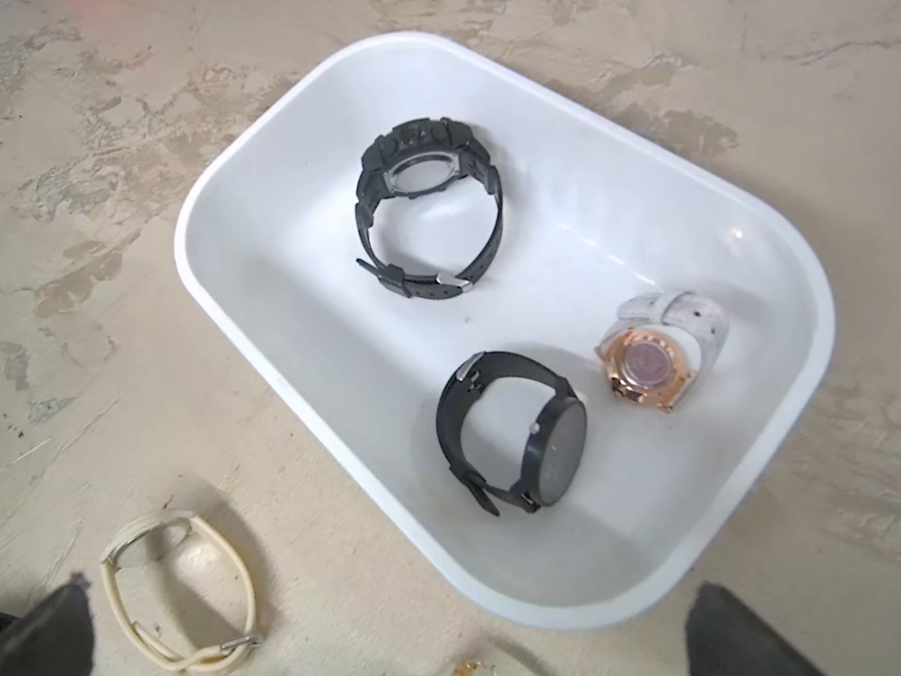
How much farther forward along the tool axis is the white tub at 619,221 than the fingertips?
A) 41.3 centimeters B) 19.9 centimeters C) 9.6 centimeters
B) 19.9 centimeters

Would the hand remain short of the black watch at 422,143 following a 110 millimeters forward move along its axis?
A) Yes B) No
A) Yes

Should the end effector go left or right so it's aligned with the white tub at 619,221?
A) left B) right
B) right

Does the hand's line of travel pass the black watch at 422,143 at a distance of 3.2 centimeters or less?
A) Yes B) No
A) Yes

